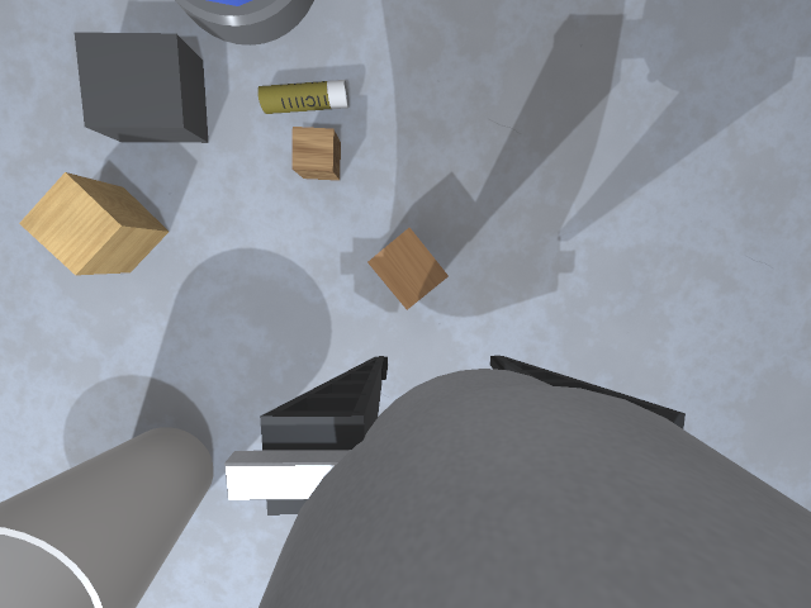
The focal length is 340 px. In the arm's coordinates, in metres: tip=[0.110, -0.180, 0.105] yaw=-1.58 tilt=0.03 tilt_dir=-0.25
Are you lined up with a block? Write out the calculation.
Block: pixel (408, 269)
Where the gripper would land: (429, 334)
Gap right in the image: about -0.013 m
Gap up in the image: about 0.044 m
Image right, in the arm's axes = (cos(yaw), sin(yaw)) = (cos(-1.58), sin(-1.58)) = (-0.009, -1.000)
Image up, in the arm's axes = (-sin(yaw), cos(yaw)) = (1.000, -0.009)
Move = gap right * image right + gap up * image up = -0.013 * (-0.009, -1.000) + 0.044 * (1.000, -0.009) = (0.044, 0.013) m
Goal = tip + move = (0.110, -0.180) + (0.044, 0.013) = (0.154, -0.167) m
Distance to move = sqrt(0.044^2 + 0.013^2) = 0.046 m
Lined up (within 0.02 m)? 0.046 >= 0.02, so no
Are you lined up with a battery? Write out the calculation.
Battery: pixel (303, 96)
Where the gripper would land: (429, 334)
Gap right in the image: about -0.072 m
Gap up in the image: about 0.142 m
Image right, in the arm's axes = (cos(yaw), sin(yaw)) = (cos(-1.58), sin(-1.58)) = (-0.009, -1.000)
Image up, in the arm's axes = (-sin(yaw), cos(yaw)) = (1.000, -0.009)
Move = gap right * image right + gap up * image up = -0.072 * (-0.009, -1.000) + 0.142 * (1.000, -0.009) = (0.143, 0.071) m
Goal = tip + move = (0.110, -0.180) + (0.143, 0.071) = (0.253, -0.109) m
Distance to move = sqrt(0.143^2 + 0.071^2) = 0.160 m
Lined up (within 0.02 m)? 0.160 >= 0.02, so no
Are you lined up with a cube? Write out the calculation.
Cube: pixel (316, 153)
Where the gripper would land: (429, 334)
Gap right in the image: about -0.065 m
Gap up in the image: about 0.108 m
Image right, in the arm's axes = (cos(yaw), sin(yaw)) = (cos(-1.58), sin(-1.58)) = (-0.009, -1.000)
Image up, in the arm's axes = (-sin(yaw), cos(yaw)) = (1.000, -0.009)
Move = gap right * image right + gap up * image up = -0.065 * (-0.009, -1.000) + 0.108 * (1.000, -0.009) = (0.109, 0.064) m
Goal = tip + move = (0.110, -0.180) + (0.109, 0.064) = (0.219, -0.116) m
Distance to move = sqrt(0.109^2 + 0.064^2) = 0.126 m
Lined up (within 0.02 m)? 0.126 >= 0.02, so no
